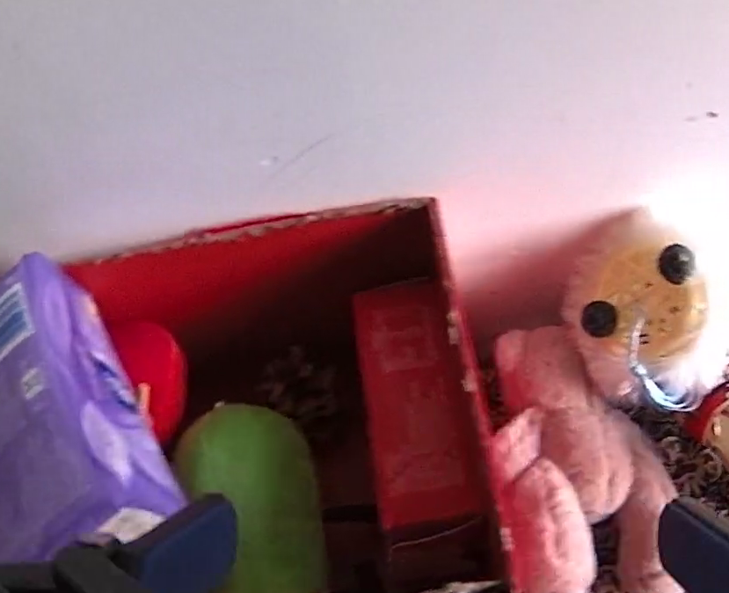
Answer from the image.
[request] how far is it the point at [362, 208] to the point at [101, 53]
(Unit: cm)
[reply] It's about 13.9 cm.
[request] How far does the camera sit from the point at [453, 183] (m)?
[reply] 0.297 m or so.
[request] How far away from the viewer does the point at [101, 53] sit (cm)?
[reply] It's 24.1 cm away.
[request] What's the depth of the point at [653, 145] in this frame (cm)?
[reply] I'd estimate 27.3 cm.
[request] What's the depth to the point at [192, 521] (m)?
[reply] Looks like 0.117 m.
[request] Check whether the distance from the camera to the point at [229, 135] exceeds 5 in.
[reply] yes
